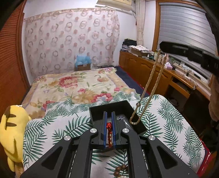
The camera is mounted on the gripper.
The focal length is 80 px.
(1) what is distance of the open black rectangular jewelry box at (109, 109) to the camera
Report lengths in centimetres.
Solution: 26.8 centimetres
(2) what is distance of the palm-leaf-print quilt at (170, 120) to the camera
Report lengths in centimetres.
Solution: 27.9 centimetres
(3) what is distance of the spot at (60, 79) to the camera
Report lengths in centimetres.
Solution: 100.6 centimetres
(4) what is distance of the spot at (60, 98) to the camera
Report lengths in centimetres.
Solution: 72.1 centimetres
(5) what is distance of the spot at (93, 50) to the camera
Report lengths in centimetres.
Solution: 178.9 centimetres
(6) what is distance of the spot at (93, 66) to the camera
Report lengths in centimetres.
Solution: 200.6 centimetres
